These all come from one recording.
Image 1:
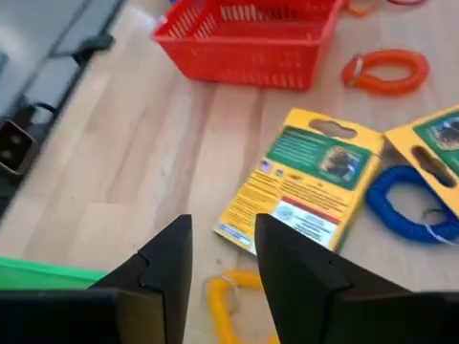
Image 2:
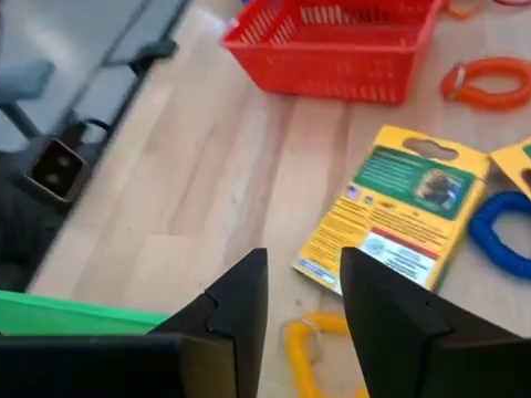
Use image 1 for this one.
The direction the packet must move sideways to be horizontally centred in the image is left.
